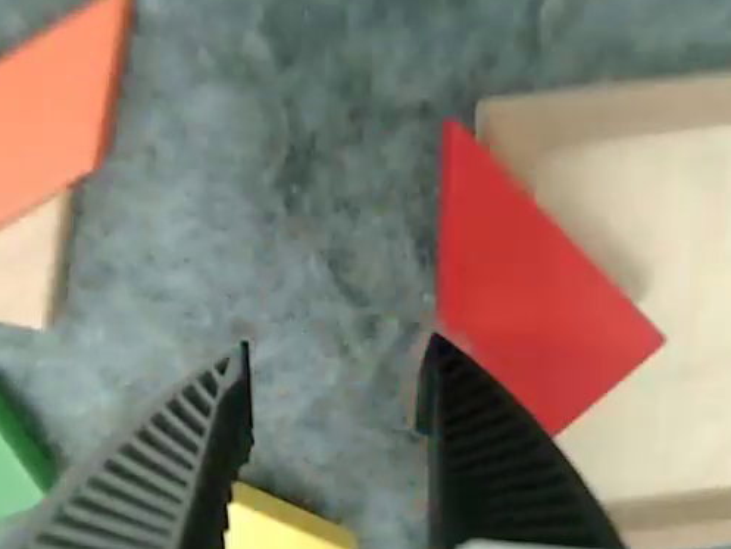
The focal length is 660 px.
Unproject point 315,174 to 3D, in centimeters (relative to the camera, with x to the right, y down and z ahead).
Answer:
(-1.1, -2.2, 14.5)

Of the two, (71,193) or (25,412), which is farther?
(25,412)

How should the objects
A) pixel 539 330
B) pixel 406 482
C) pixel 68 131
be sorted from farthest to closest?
pixel 406 482 → pixel 539 330 → pixel 68 131

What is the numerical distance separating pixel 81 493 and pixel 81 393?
0.259 ft

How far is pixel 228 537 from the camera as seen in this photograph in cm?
16.6

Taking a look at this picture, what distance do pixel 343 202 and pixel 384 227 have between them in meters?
0.011

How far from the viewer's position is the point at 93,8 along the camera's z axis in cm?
12.1

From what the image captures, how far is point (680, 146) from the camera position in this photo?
0.497 feet

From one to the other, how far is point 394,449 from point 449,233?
6.5cm

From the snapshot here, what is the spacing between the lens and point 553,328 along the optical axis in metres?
0.148

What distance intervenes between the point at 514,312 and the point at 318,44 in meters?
0.070

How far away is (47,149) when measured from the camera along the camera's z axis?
128 millimetres

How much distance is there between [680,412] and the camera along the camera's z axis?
176 mm

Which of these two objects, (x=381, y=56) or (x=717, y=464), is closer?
(x=381, y=56)

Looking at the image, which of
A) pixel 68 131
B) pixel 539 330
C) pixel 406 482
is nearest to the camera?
pixel 68 131

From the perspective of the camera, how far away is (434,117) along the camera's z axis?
0.144 m

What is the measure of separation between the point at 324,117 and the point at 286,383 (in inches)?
2.55

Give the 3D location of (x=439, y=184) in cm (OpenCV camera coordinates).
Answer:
(1.6, -2.0, 14.9)

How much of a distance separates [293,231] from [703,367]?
0.354ft

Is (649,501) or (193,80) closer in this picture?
(193,80)

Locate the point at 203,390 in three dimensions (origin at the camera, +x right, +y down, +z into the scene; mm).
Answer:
(-26, 19, 107)

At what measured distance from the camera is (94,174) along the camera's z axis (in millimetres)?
140

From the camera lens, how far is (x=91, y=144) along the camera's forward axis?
129 millimetres
